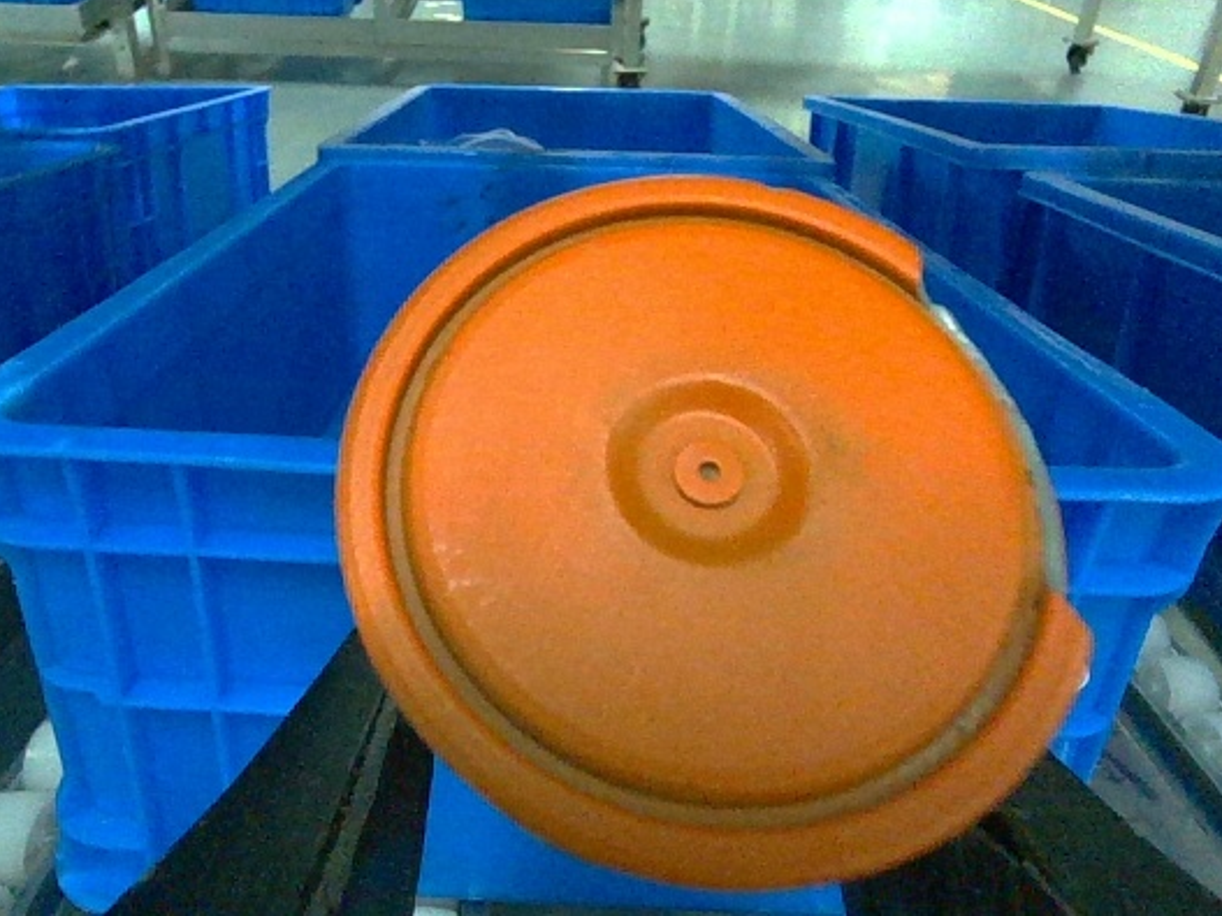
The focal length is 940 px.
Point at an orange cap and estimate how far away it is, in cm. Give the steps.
Position in the image: (701, 522)
Endpoints: (511, 218), (883, 868)
Size in pixels = sqrt((883 - 511)^2 + (868 - 218)^2) = 749 px
Actual size ≈ 5.0 cm
Distance = focal length * actual size / size in pixels = 940 * 5.0 / 749 = 6.3 cm
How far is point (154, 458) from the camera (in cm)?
21.4
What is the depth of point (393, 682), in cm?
6.4
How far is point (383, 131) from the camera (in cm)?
80.5
